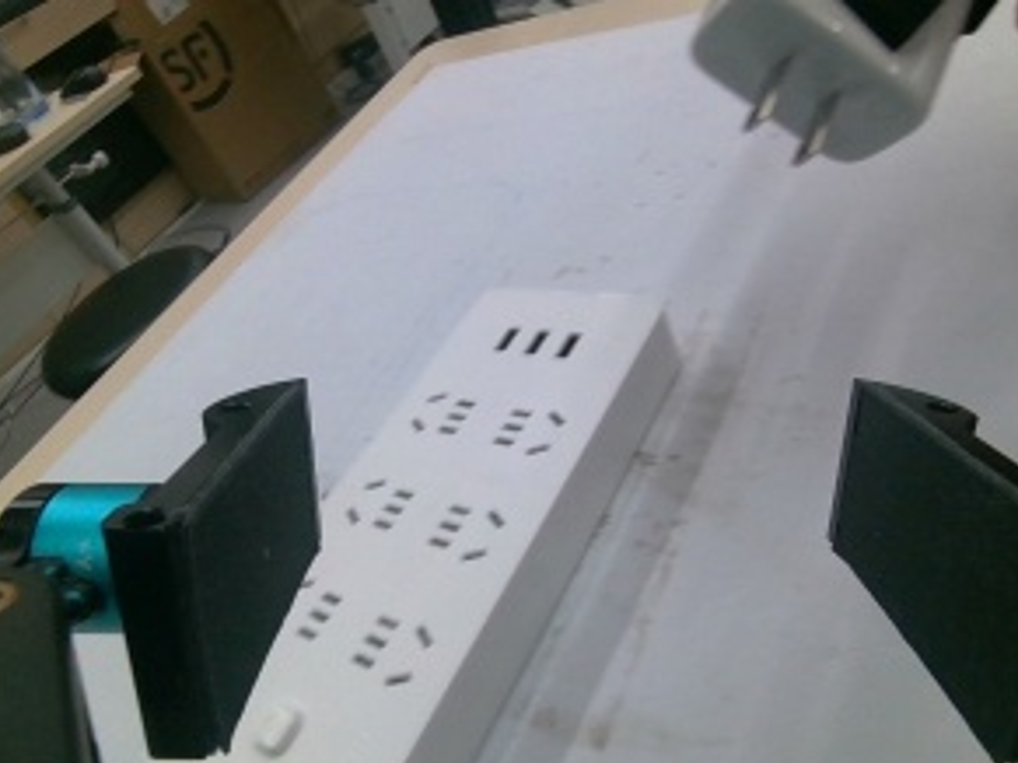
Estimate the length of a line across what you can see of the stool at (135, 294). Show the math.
Physical span ≈ 29.5 cm
Opposite edges: (45, 385), (184, 246)
Span in the image = sqrt((184 - 45)^2 + (385 - 246)^2) = 197 px
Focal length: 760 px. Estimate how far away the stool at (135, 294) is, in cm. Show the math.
Depth = focal length * physical span / span in the image = 760 * 29.5 / 197 = 113.8 cm
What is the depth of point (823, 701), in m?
0.194
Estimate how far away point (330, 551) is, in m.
0.254
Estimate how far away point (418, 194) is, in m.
0.486
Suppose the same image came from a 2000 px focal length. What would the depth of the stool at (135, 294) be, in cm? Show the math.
Depth = focal length * physical span / span in the image = 2000 * 29.5 / 197 = 299.5 cm
